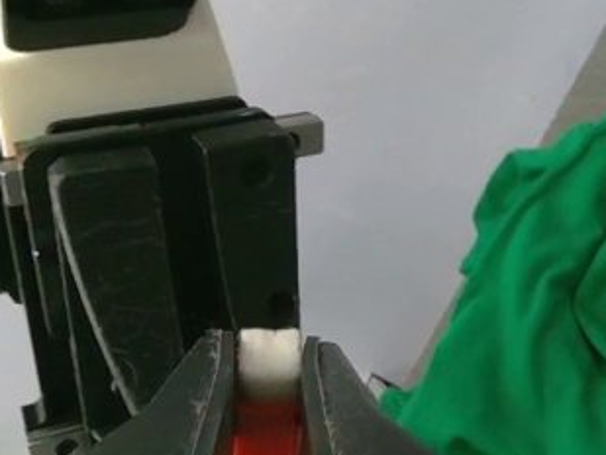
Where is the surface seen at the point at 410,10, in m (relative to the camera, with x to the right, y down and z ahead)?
(0.091, -0.182, 0.724)

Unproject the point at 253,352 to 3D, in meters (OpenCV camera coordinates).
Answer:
(-0.008, 0.019, 0.131)

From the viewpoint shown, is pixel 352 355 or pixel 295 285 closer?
pixel 295 285

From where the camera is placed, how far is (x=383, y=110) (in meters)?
0.729

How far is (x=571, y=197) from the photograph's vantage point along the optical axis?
497 millimetres

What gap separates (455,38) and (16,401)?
1.573 ft

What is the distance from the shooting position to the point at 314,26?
0.710 meters

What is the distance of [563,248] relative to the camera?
19.26 inches

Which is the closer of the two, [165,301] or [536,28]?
[165,301]

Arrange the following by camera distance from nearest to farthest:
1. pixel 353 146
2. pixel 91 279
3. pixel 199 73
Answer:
pixel 91 279 → pixel 199 73 → pixel 353 146

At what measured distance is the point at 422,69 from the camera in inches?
28.79

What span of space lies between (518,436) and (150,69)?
305mm

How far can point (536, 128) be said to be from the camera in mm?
754

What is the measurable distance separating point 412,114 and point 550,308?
30.3 centimetres

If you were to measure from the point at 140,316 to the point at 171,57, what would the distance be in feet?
0.206

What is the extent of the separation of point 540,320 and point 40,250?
0.339 meters

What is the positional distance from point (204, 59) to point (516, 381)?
300 millimetres

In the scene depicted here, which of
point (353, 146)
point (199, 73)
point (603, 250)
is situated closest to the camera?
point (199, 73)

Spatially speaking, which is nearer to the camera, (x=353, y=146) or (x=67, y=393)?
(x=67, y=393)

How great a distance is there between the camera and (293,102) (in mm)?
713

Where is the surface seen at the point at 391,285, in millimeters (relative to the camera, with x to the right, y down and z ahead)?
(77, 51, 747)

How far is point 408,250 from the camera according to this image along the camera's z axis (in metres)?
0.746

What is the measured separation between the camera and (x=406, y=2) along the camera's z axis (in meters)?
0.723
